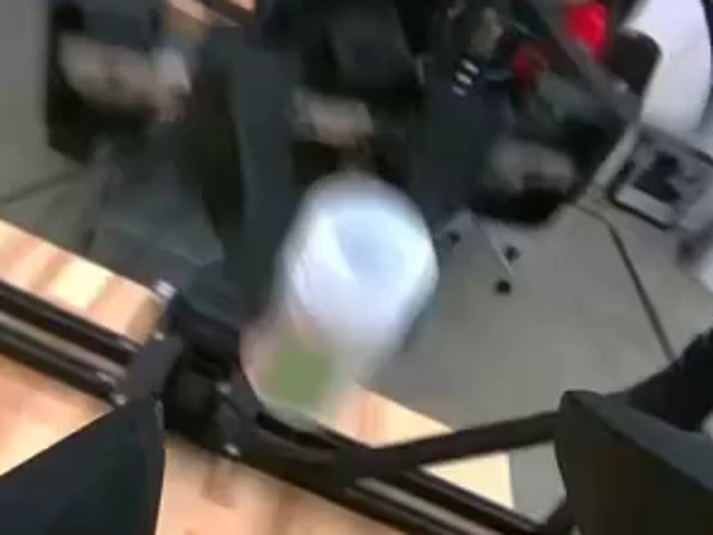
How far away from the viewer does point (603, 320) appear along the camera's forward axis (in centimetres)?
373.9

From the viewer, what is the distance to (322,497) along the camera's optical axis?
2.369 feet

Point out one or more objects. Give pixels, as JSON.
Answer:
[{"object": "clear bottle", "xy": [342, 286]}]

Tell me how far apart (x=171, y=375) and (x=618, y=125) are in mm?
514

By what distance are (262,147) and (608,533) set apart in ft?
0.484

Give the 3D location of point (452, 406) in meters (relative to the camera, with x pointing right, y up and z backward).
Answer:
(0.304, -0.453, -2.546)

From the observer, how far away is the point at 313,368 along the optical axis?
0.193 meters

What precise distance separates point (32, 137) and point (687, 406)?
8.629 feet

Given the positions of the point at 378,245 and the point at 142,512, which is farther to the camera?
the point at 378,245

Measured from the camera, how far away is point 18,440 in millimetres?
608

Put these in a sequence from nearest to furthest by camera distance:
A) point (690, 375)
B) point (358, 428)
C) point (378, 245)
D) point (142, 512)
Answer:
point (142, 512) < point (378, 245) < point (690, 375) < point (358, 428)

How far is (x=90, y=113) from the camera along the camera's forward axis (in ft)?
0.772

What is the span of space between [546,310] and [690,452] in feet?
11.584

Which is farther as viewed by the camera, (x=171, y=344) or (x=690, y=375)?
(x=171, y=344)

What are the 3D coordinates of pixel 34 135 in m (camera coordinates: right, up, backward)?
(-1.187, 0.486, -2.776)

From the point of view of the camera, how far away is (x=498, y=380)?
2.822 m

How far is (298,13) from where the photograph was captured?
22.8 centimetres

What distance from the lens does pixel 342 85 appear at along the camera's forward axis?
0.227 metres
